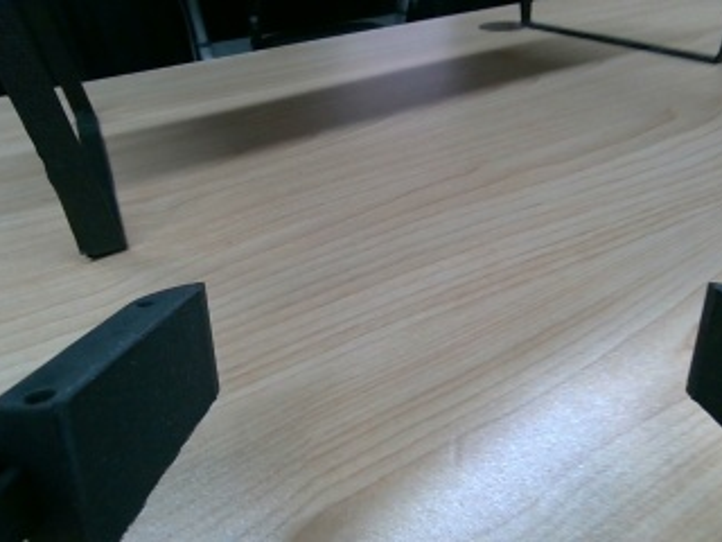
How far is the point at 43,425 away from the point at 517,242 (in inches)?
8.77

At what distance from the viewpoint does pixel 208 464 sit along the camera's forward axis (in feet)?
0.528

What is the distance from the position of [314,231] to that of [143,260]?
90 millimetres

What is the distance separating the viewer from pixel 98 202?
0.258m

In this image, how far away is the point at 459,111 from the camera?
40.0 centimetres

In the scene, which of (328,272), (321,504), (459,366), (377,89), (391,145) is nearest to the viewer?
(321,504)

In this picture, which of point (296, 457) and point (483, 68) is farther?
point (483, 68)

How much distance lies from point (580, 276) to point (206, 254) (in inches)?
7.44

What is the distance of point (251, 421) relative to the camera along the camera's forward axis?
0.572ft

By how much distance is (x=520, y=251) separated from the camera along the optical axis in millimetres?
239

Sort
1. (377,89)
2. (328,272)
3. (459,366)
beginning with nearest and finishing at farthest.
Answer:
(459,366)
(328,272)
(377,89)

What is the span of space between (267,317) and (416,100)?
0.290 meters

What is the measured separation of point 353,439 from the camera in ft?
0.534

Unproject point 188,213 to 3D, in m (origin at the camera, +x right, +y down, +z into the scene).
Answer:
(-0.103, -0.035, 0.302)

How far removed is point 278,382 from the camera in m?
0.187

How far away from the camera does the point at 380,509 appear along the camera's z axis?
0.468 ft

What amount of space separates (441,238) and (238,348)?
0.116 m

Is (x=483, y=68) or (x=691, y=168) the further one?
(x=483, y=68)

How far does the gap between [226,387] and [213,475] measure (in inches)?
1.42

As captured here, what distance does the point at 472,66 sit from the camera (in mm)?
506

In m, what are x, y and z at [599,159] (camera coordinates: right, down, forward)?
(0.157, -0.074, 0.310)

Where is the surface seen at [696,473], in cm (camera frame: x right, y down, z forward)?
(10.1, 6.1, 13.9)

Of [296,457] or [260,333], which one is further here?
[260,333]
